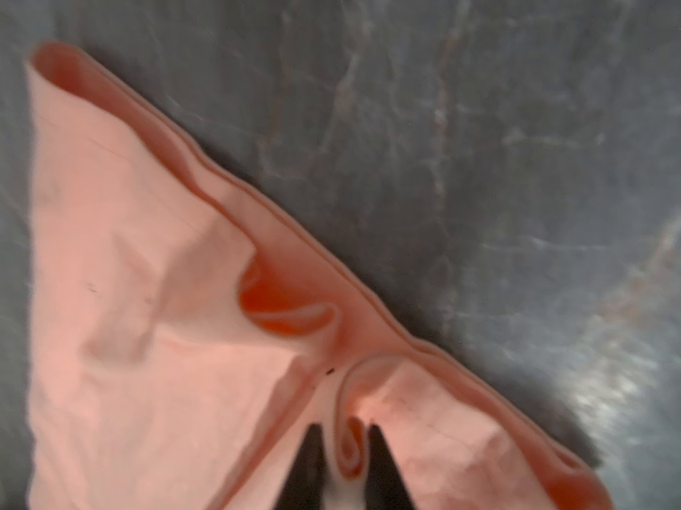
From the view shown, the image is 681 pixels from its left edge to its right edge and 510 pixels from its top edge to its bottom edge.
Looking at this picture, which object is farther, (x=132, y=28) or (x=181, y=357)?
(x=181, y=357)

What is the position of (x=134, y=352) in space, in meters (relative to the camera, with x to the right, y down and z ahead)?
(-0.098, 0.043, 0.162)

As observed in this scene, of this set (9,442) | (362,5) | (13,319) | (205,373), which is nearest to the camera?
(362,5)

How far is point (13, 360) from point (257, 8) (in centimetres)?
32.2

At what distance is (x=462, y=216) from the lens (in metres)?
0.09

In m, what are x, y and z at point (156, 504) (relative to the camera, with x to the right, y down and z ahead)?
(-0.110, 0.139, 0.205)

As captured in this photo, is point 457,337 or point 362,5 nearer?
point 362,5

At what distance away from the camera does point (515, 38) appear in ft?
0.23

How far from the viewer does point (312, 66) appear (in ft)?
0.29

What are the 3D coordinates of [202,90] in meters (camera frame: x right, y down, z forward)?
(-0.043, -0.049, 0.106)

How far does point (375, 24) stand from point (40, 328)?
0.23 m

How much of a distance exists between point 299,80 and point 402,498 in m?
0.10

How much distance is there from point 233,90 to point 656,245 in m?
0.11

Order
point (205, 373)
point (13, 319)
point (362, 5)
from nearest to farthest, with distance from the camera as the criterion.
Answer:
point (362, 5)
point (205, 373)
point (13, 319)

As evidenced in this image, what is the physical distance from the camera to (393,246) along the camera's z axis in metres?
0.10

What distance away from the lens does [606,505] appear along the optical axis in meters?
0.10

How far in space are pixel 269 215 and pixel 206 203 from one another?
0.079 ft

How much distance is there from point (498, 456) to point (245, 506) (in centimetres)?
12.6

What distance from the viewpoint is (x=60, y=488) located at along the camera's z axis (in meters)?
0.26

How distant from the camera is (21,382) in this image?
0.900 feet

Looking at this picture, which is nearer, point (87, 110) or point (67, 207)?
point (87, 110)

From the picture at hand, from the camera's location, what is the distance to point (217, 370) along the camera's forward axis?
5.59 inches

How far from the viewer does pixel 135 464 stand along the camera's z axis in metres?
0.20
